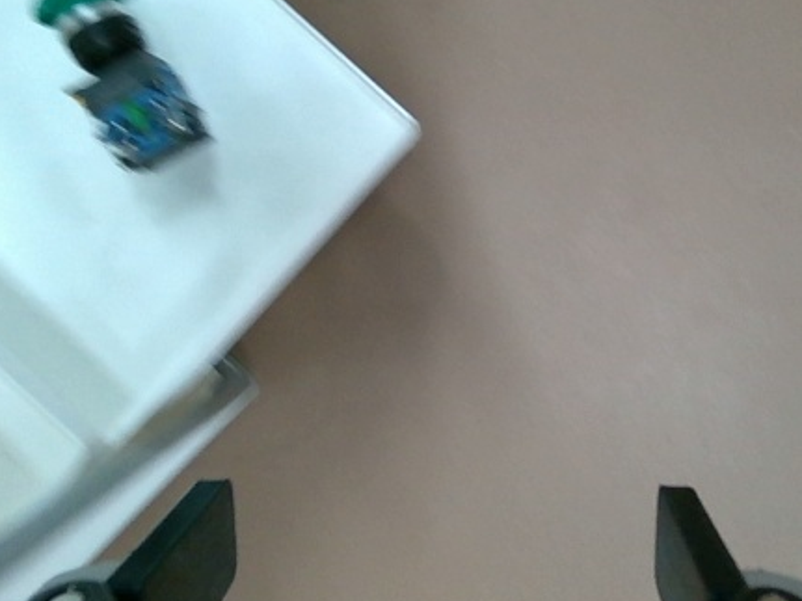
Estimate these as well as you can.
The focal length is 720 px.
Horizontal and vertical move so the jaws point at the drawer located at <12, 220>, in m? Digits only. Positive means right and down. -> -0.221, -0.049
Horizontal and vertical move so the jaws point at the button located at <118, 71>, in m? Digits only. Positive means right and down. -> -0.148, -0.114
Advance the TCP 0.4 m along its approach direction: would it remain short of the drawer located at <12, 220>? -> No
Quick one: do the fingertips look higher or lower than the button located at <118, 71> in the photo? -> Lower
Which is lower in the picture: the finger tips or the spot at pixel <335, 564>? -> The spot at pixel <335, 564>
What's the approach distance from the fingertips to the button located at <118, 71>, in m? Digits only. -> 0.153
